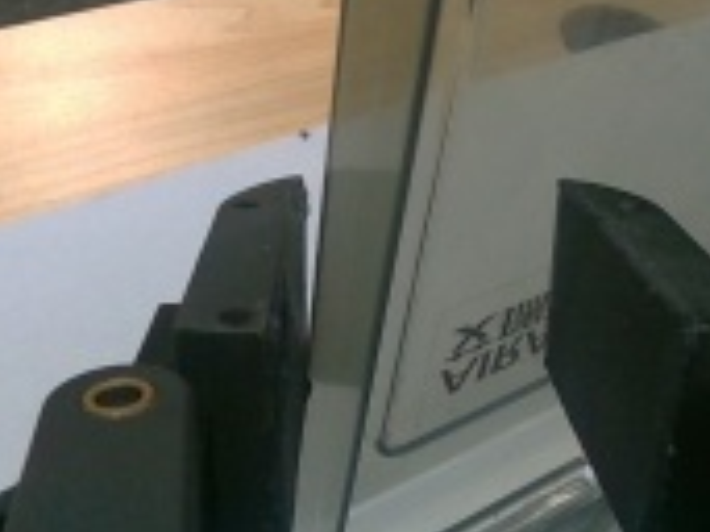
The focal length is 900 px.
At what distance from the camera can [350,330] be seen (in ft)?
0.313

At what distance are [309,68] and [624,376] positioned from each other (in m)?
0.232

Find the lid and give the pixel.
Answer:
(541,122)

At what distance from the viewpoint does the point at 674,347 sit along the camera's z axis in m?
0.075

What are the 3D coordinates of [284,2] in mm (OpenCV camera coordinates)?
(-25, -95, 322)

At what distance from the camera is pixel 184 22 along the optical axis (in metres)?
0.306

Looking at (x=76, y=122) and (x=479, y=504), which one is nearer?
(x=479, y=504)

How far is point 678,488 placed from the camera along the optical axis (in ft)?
0.250

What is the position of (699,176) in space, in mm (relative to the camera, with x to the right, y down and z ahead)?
(49, -13, 129)

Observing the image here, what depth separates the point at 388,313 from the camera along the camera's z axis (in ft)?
0.308

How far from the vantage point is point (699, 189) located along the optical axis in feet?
0.433

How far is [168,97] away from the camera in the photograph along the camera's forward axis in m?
0.280

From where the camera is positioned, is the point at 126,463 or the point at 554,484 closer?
the point at 126,463

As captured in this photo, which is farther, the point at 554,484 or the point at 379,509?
the point at 554,484

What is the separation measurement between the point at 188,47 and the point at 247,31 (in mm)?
22

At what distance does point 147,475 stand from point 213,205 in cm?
16.5

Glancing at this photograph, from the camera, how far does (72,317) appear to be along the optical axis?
0.198 meters
